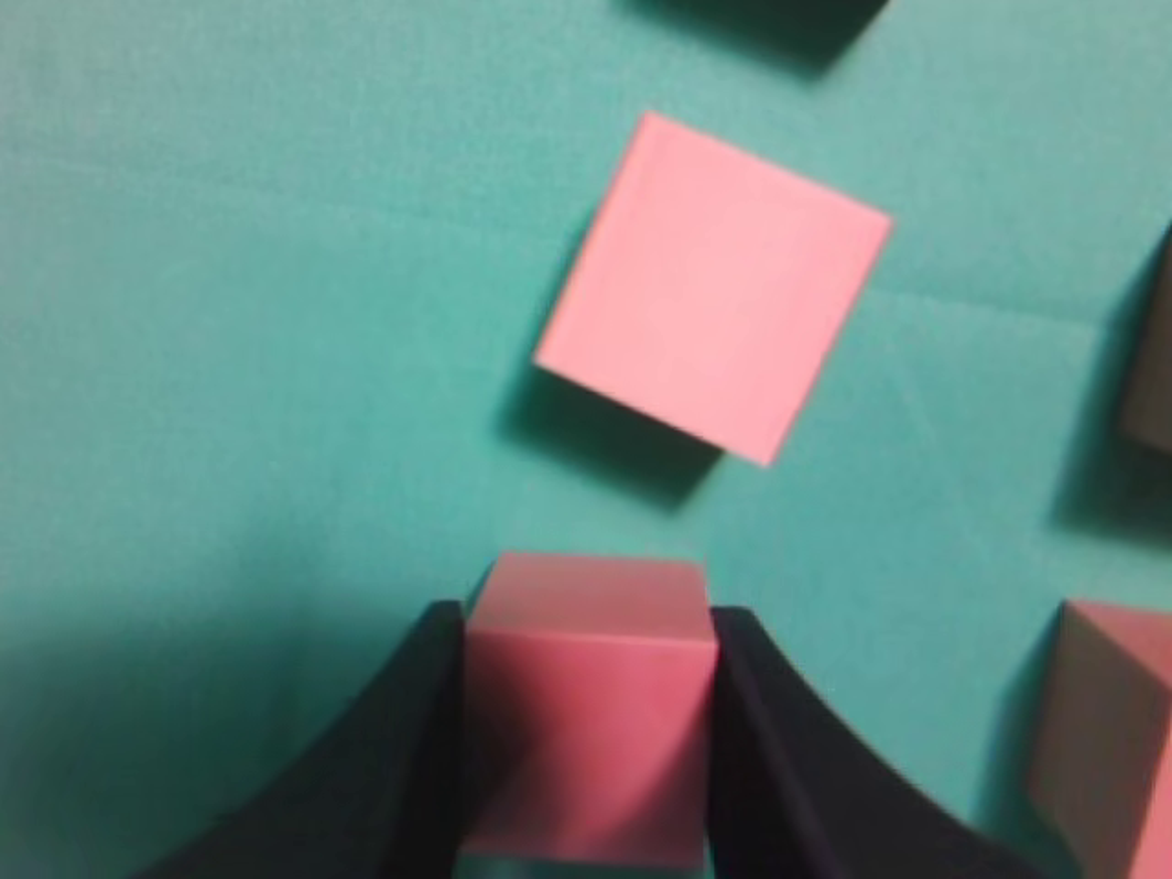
Width-wise, the pink cube at x=722, y=266 comes in at 2.9 cm.
The scene depth at the pink cube at x=722, y=266 is 10.1 cm.
